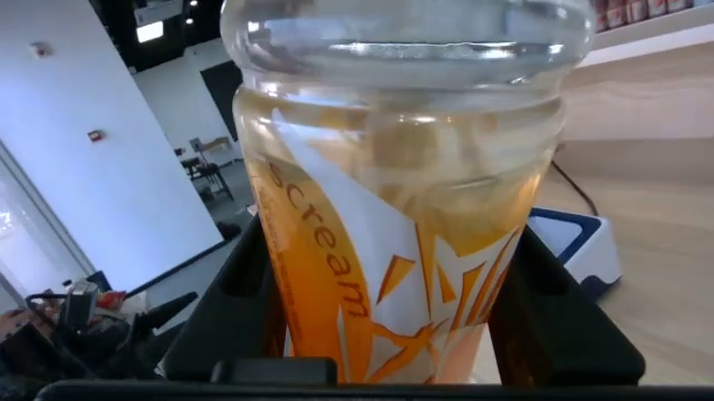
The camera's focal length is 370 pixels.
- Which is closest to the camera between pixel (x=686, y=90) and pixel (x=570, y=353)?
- Pixel (x=570, y=353)
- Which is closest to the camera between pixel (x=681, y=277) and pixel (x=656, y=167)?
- Pixel (x=681, y=277)
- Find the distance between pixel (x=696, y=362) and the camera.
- 260 mm
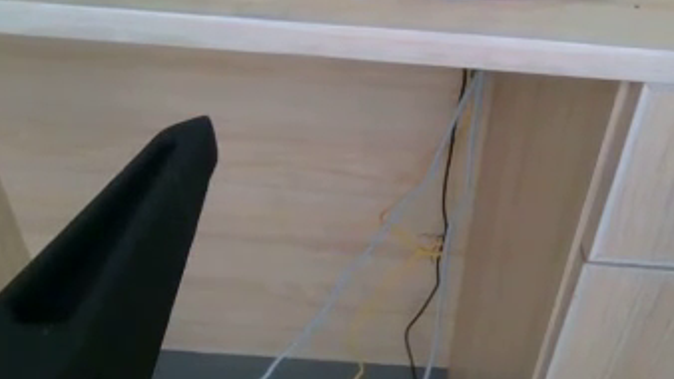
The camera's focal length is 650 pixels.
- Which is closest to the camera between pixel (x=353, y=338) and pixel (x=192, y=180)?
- Pixel (x=192, y=180)
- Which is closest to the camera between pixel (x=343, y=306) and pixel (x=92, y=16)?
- Pixel (x=92, y=16)
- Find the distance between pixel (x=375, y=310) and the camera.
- 1141 mm
